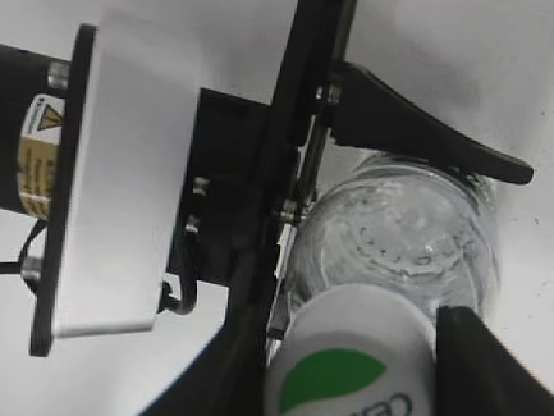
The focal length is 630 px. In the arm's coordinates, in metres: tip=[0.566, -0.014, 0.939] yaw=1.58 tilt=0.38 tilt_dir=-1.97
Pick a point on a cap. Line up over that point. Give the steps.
Cap: pixel (352, 408)
Where the gripper would land: (354, 355)
Gap right in the image ≈ 0.006 m
Gap up in the image ≈ 0.001 m
Image right, in the arm's axes = (cos(yaw), sin(yaw)) = (cos(1.58), sin(1.58)) = (-0.009, 1.000)
Image up, in the arm's axes = (-sin(yaw), cos(yaw)) = (-1.000, -0.009)
Move = gap right × image right + gap up × image up = 0.006 × (-0.009, 1.000) + 0.001 × (-1.000, -0.009) = (-0.001, 0.006) m
Target = tip + move = (0.566, -0.014) + (-0.001, 0.006) = (0.565, -0.008) m
Distance to move = √((-0.001)² + 0.006²) = 0.006 m
Lined up to begin with (within 0.02 m)? 0.006 < 0.02, so yes
